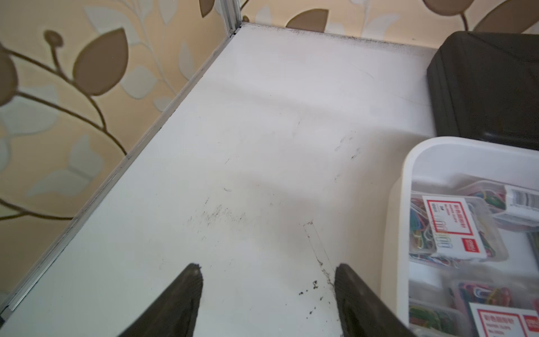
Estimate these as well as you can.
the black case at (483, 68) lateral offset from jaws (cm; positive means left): -26.6
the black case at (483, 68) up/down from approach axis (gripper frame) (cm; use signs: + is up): 8.6
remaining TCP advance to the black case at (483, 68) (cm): 19.7
